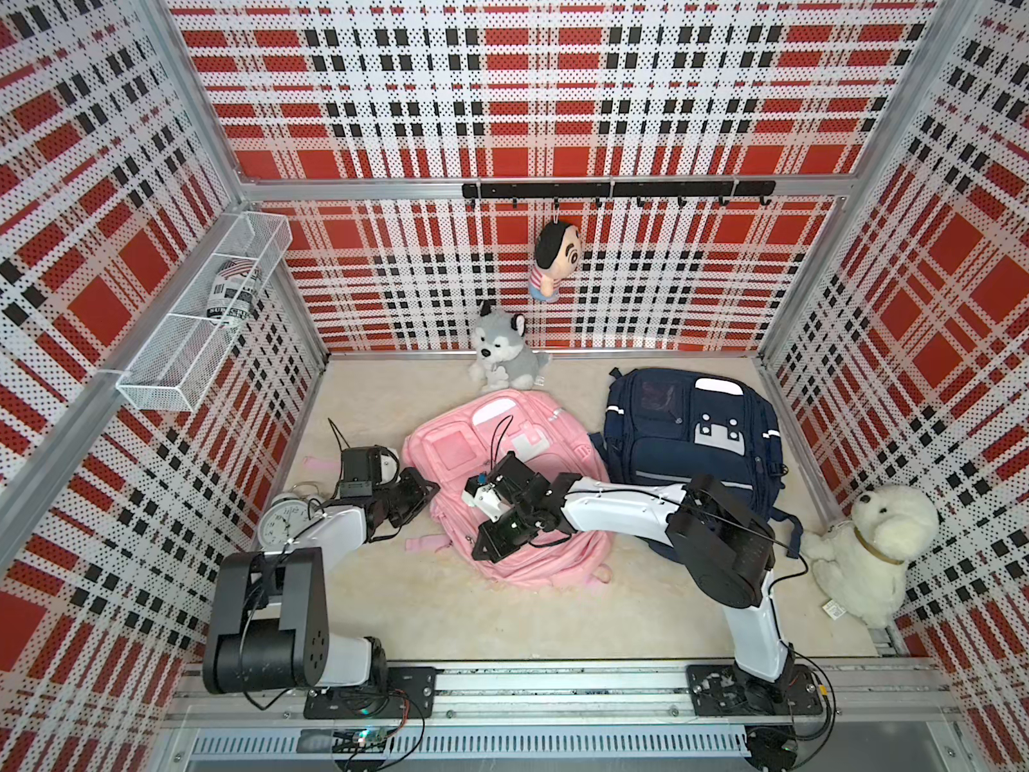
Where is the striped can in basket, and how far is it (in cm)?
(232, 294), 75.0 cm
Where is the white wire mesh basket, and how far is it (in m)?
(173, 368), 0.700 m
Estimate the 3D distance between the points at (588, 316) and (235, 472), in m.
0.868
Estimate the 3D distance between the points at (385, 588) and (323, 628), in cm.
41.2
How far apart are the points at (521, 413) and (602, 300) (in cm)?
37.0
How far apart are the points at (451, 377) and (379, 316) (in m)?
0.246
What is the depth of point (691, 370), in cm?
118.7
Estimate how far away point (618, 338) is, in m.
1.285
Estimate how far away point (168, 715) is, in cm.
73.7
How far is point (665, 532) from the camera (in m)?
0.510
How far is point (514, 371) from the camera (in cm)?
108.1
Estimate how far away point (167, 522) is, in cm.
74.4
